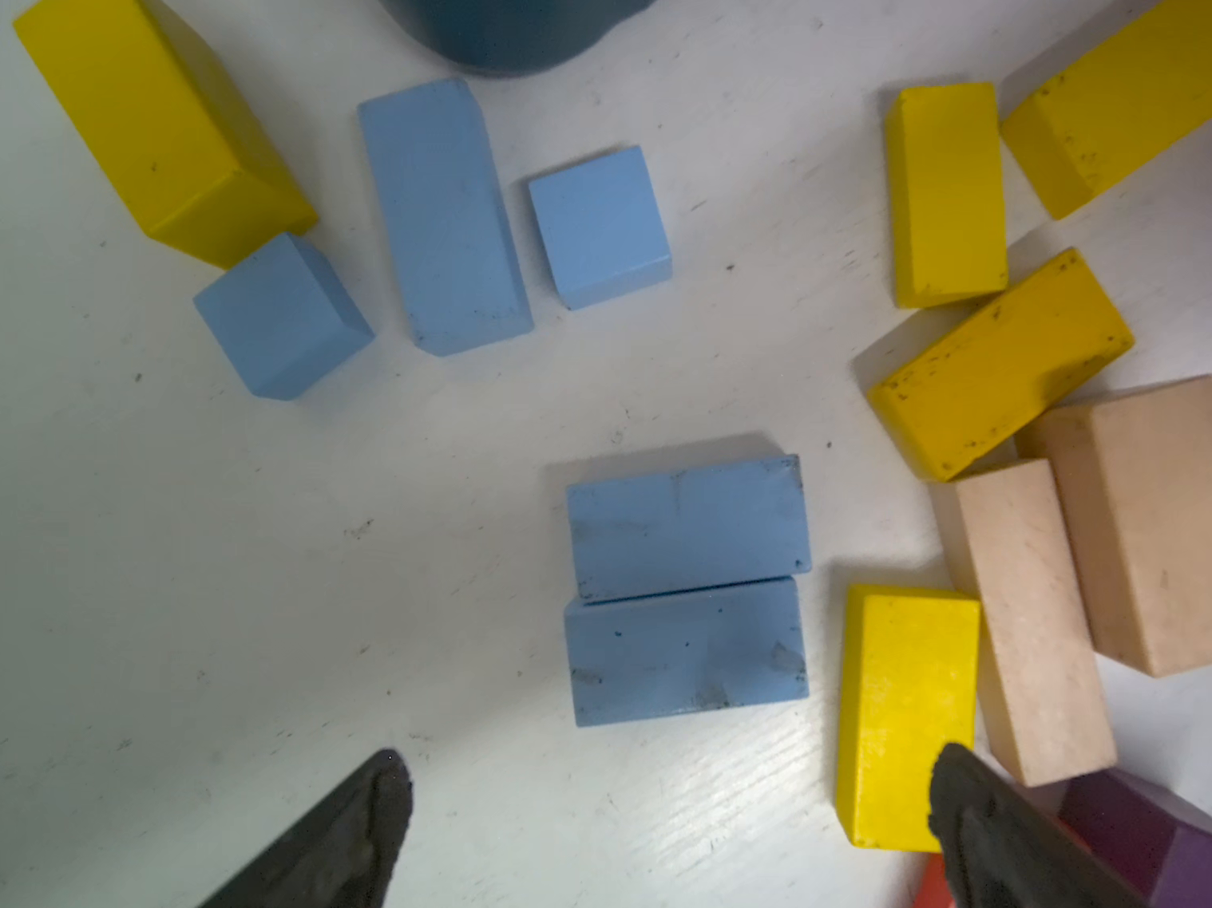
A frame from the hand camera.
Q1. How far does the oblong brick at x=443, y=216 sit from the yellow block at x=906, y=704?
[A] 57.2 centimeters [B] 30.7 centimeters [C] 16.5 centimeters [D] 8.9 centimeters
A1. [C] 16.5 centimeters

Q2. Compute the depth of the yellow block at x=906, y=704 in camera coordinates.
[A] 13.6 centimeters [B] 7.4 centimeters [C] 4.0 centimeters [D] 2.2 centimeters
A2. [A] 13.6 centimeters

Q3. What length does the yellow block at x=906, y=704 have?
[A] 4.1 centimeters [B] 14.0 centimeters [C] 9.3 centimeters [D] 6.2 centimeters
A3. [D] 6.2 centimeters

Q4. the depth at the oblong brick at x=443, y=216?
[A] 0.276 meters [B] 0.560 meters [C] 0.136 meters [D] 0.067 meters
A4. [C] 0.136 meters

